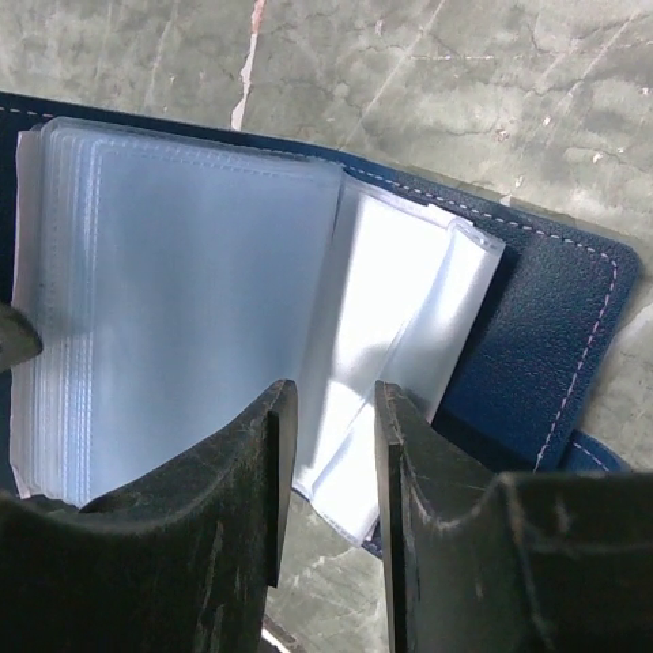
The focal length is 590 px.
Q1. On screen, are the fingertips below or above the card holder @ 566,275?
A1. below

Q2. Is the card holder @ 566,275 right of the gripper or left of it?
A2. right

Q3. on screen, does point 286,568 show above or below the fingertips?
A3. below

